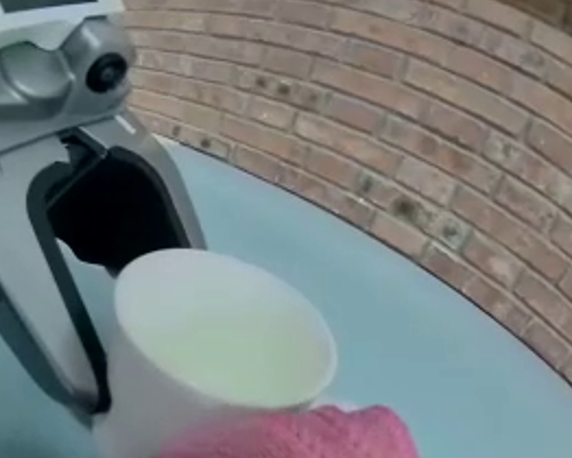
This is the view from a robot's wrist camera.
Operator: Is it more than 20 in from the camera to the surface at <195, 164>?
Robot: yes
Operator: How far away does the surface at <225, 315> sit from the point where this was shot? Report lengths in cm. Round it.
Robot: 10 cm
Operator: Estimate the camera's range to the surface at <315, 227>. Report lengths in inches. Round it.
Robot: 24 in
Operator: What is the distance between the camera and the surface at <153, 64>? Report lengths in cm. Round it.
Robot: 91 cm
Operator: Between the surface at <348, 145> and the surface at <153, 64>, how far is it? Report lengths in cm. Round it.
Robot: 60 cm
